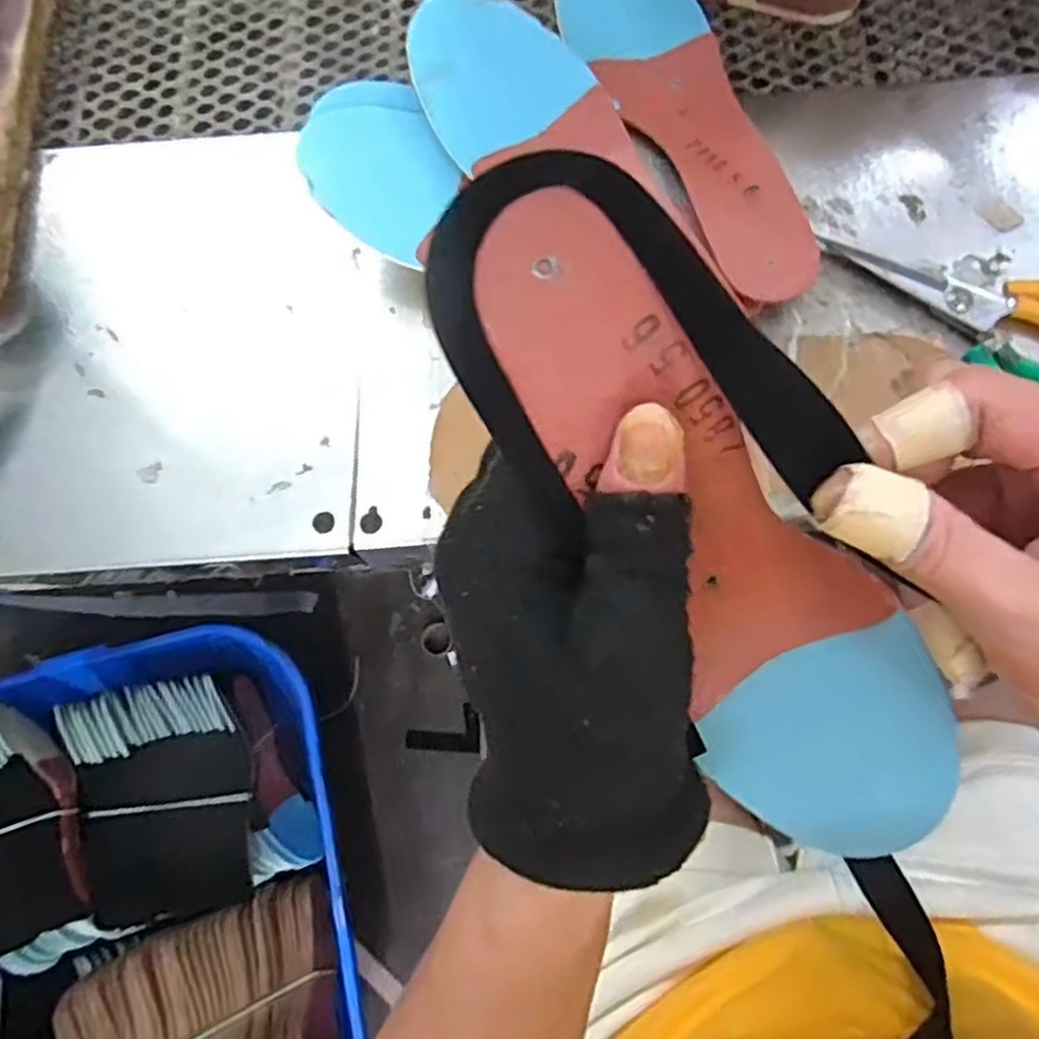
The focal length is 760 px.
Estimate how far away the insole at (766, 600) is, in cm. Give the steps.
Endpoints: (498, 162), (928, 837)
True size ≈ 20.2 cm
Apparent size = √((928 − 498)² + (837 − 162)²) = 800 px
Depth = focal length × true size / apparent size = 760 × 20.2 / 800 = 19.2 cm
